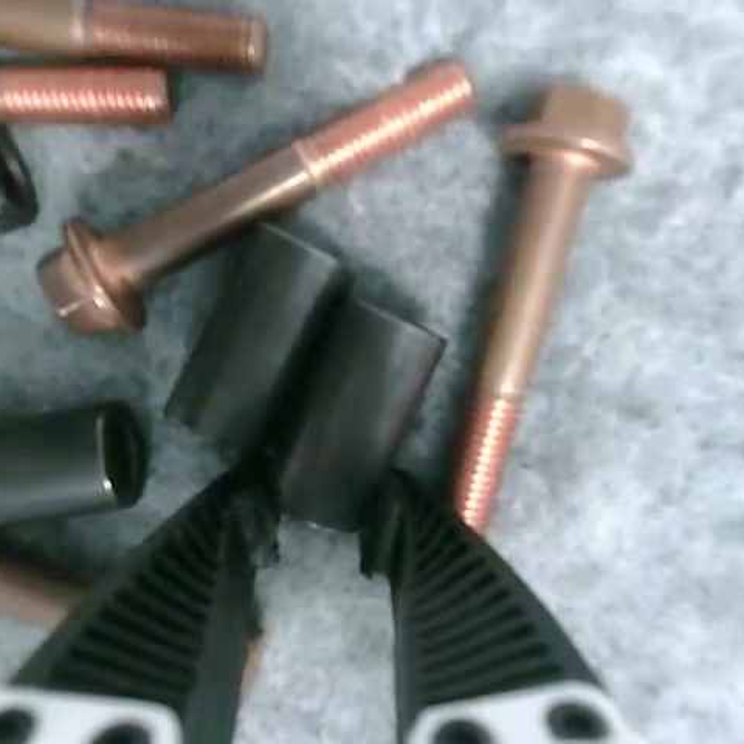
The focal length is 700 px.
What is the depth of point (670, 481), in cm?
12.8
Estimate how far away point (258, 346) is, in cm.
11.4
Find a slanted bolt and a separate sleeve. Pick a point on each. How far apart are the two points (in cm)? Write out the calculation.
Slanted bolt: at (265, 174), depth ≈ 11.7 cm
Separate sleeve: at (17, 462), depth ≈ 11.5 cm
Offset in the image plane ≈ 6.3 cm
Depth offset = 11.7 − 11.5 = 0.2 cm
Straight-line distance = √(offset in the image plane² + depth offset²) = √(6.3² + 0.2²) = 6.3 cm
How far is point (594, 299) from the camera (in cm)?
12.7
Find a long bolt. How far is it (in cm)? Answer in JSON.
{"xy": [535, 296], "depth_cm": 11.7}
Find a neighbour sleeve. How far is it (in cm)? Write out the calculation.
Position in the image: (251, 346)
Edge pixels: (192, 429), (310, 245)
Apparent size = √((310 − 192)² + (429 − 245)²) = 219 px
Actual size ≈ 3.6 cm
Distance = focal length × actual size ÷ apparent size = 700 × 3.6 ÷ 219 = 11.5 cm
